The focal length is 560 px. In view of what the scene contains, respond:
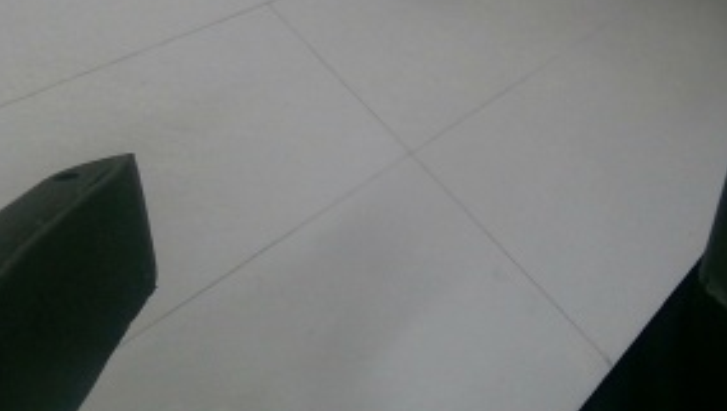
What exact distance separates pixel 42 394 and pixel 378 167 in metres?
0.16

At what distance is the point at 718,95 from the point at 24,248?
0.32 m

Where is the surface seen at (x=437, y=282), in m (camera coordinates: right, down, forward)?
(0.026, 0.027, 0.193)

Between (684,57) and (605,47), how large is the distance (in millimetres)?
50

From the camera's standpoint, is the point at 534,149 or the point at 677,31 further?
the point at 677,31

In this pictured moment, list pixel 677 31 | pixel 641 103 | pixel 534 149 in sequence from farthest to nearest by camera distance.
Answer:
pixel 677 31 > pixel 641 103 > pixel 534 149

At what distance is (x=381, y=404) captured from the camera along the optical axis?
168 millimetres

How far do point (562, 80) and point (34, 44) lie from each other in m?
0.22

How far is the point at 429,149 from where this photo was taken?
0.22 m

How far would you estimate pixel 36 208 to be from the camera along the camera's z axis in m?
0.07

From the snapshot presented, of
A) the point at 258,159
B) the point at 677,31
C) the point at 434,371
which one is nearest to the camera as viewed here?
the point at 434,371

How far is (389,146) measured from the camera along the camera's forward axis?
0.22 m

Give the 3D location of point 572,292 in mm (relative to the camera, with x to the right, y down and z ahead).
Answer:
(79, 33, 204)

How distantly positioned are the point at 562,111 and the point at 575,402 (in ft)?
0.43

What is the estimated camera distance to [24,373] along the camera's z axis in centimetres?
6.2

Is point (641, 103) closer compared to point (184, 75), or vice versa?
point (184, 75)

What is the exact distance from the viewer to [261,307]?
0.18m

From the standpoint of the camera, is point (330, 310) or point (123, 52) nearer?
point (330, 310)

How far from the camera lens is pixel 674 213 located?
235mm

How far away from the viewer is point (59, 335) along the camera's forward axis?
2.69 inches

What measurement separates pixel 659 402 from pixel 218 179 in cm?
17.5

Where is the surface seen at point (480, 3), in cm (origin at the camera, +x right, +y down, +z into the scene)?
(5.8, -10.0, 27.5)

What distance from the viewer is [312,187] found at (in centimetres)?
20.2
